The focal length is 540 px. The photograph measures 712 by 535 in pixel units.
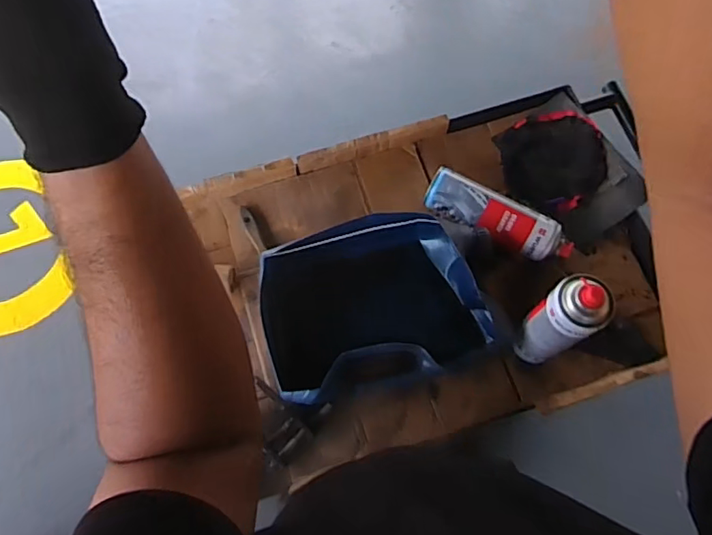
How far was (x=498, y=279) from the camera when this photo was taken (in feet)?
2.681

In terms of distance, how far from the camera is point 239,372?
35.9 centimetres

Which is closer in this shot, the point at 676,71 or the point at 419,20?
the point at 676,71

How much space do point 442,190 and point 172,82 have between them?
1.610 m

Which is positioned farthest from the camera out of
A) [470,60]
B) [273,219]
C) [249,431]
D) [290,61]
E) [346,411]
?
[290,61]

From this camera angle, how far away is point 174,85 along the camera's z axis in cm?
205.3

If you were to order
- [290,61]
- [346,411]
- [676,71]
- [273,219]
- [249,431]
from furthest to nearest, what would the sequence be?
[290,61]
[273,219]
[346,411]
[249,431]
[676,71]

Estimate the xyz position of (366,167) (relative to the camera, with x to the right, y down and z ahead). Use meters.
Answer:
(0.017, -0.164, 0.888)

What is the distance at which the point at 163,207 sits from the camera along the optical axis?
28.0 centimetres

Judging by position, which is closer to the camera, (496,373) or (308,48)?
(496,373)

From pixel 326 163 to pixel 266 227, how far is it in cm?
13.9

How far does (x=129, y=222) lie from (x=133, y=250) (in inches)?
0.66

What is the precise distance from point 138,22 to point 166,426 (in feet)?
7.322

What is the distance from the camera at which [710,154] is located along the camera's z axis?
20.3 cm

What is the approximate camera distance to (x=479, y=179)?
0.887 meters

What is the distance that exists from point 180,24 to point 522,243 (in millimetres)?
1861

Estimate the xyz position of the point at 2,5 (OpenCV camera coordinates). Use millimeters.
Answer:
(-124, -92, 189)

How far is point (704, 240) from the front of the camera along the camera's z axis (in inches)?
8.52

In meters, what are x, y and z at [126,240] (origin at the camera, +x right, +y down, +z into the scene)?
(-0.110, -0.013, 0.260)

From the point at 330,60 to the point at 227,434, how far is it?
184.1cm

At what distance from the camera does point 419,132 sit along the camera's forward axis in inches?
34.24

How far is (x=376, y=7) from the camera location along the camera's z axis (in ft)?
6.882

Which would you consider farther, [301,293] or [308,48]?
[308,48]
